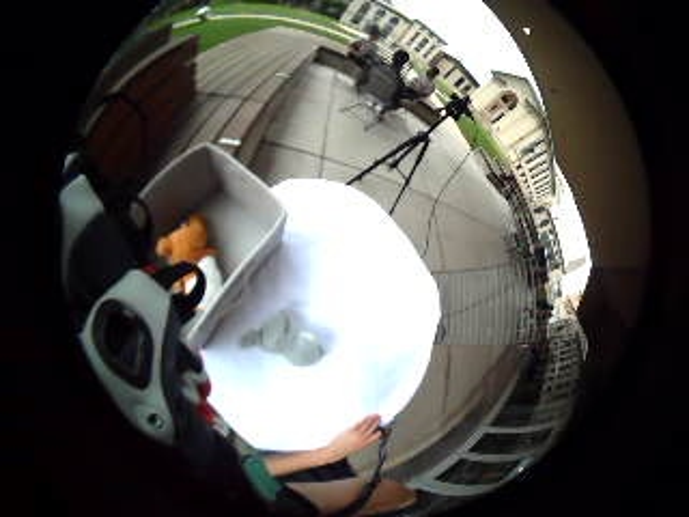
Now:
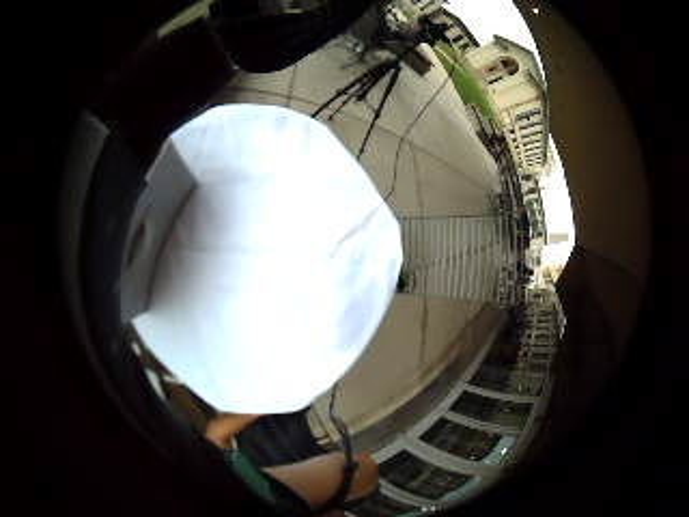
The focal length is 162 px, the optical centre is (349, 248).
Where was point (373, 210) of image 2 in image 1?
[416, 271]
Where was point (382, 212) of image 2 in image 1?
[422, 271]
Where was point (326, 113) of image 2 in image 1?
[358, 174]
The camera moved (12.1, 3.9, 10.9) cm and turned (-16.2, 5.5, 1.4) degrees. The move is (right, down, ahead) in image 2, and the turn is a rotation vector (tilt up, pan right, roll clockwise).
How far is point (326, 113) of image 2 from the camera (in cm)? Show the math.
In image 1: (358, 174)
Lens distortion: too large to triangulate
Depth ≈ 101.9 cm
